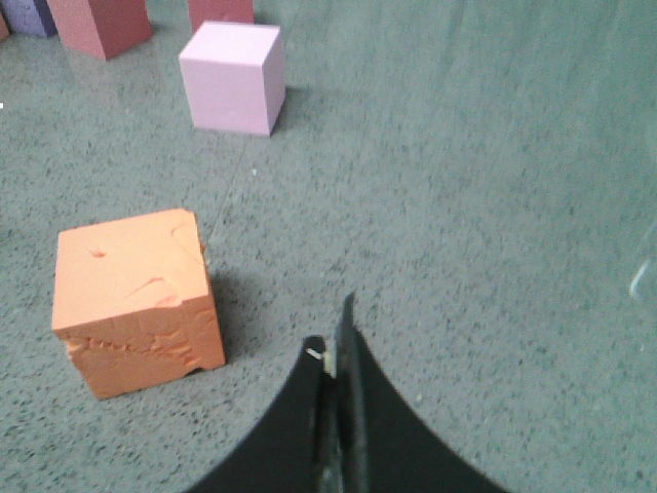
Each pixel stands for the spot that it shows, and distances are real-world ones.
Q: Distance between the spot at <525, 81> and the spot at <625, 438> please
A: Roughly 0.335 m
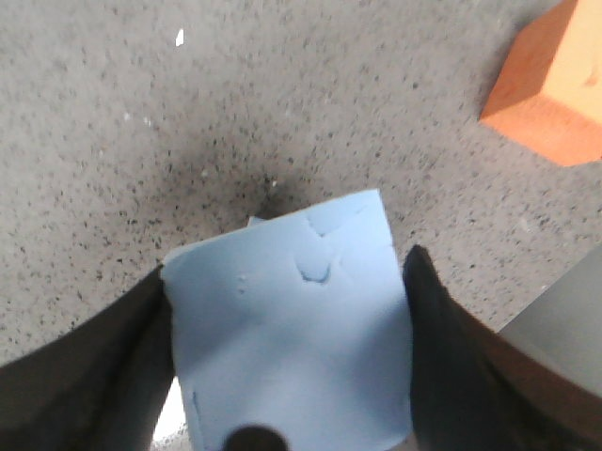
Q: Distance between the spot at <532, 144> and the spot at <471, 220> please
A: Roughly 0.055 m
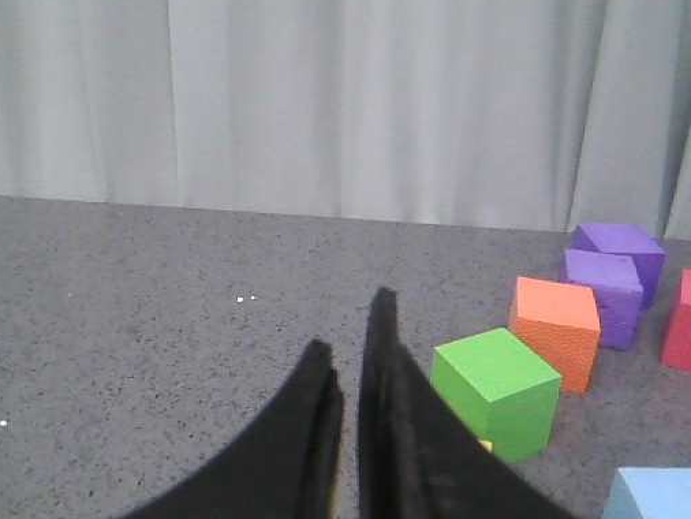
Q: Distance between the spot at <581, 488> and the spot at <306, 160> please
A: Roughly 0.448 m
